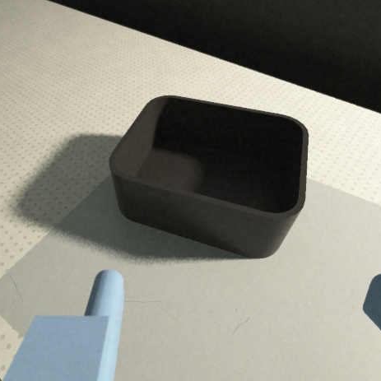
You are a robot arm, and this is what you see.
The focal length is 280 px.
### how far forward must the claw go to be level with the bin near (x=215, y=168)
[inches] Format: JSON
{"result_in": 12}

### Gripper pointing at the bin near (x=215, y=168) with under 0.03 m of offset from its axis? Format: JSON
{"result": false}

